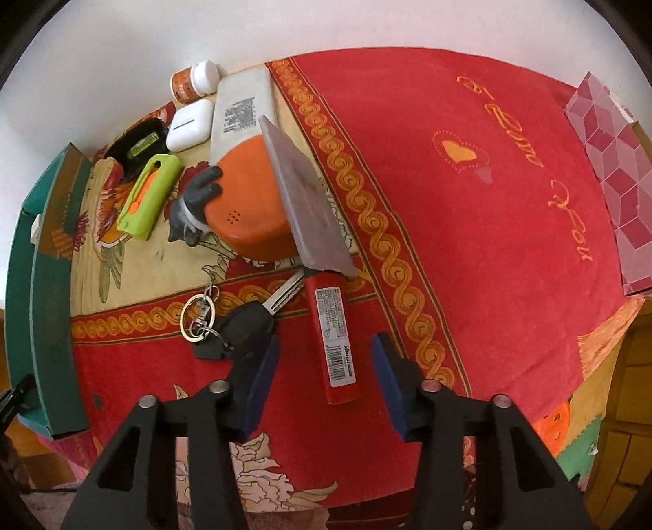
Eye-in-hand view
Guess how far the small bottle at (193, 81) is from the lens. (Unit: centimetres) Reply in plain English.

Measured from the camera, the small bottle at (193, 81) is 16.9 centimetres away.

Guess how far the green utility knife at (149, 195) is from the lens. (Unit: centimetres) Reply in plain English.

Measured from the camera, the green utility knife at (149, 195) is 15.0 centimetres away.

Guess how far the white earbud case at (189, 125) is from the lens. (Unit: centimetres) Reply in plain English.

Measured from the camera, the white earbud case at (189, 125) is 16.0 centimetres away.

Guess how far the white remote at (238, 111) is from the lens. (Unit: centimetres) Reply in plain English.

Measured from the camera, the white remote at (238, 111) is 16.4 centimetres away.

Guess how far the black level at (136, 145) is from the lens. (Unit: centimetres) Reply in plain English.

Measured from the camera, the black level at (136, 145) is 17.3 centimetres away.

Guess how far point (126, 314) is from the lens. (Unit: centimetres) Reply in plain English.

Measured from the camera, point (126, 314) is 14.5 centimetres away.

